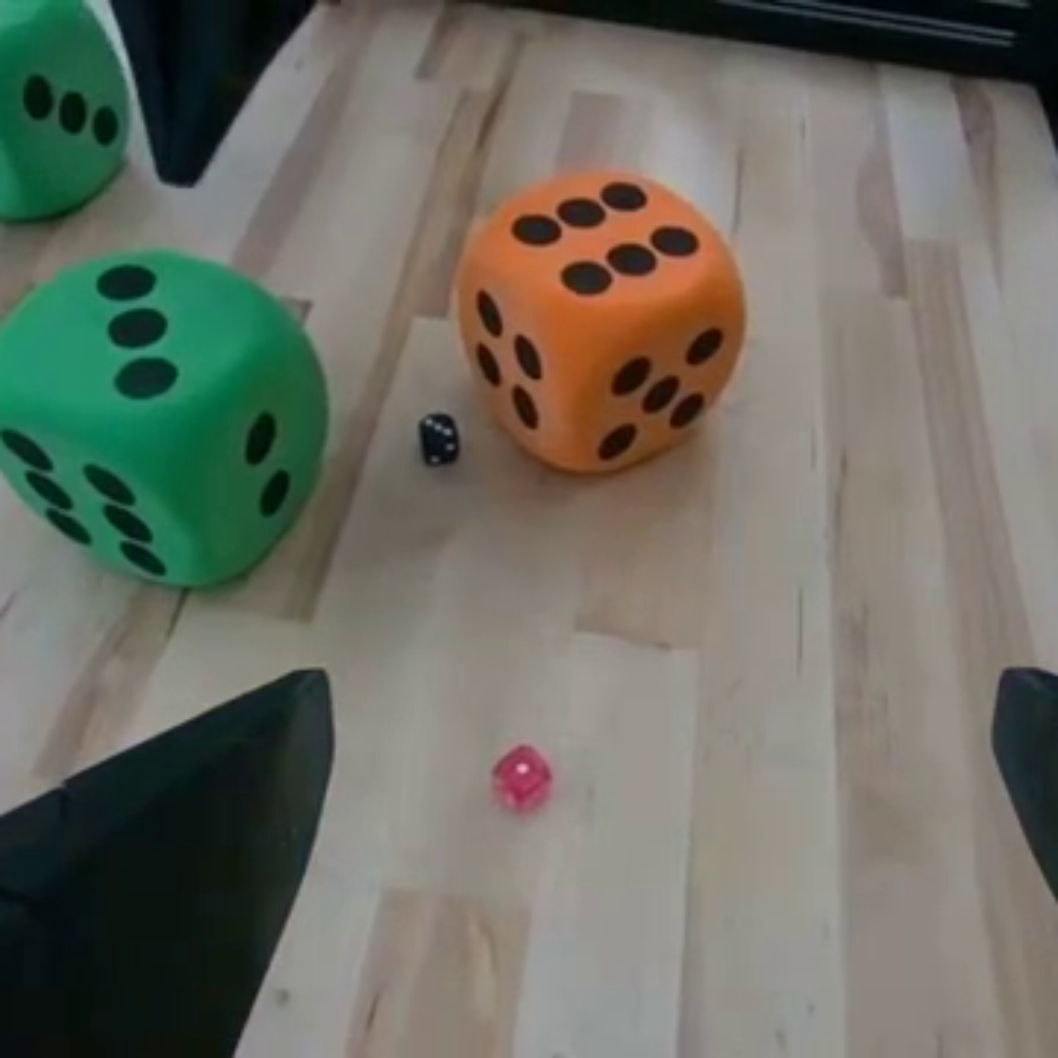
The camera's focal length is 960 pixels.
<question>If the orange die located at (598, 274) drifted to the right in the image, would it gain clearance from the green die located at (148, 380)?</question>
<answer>Yes</answer>
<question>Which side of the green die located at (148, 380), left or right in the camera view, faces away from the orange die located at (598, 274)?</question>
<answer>Left</answer>
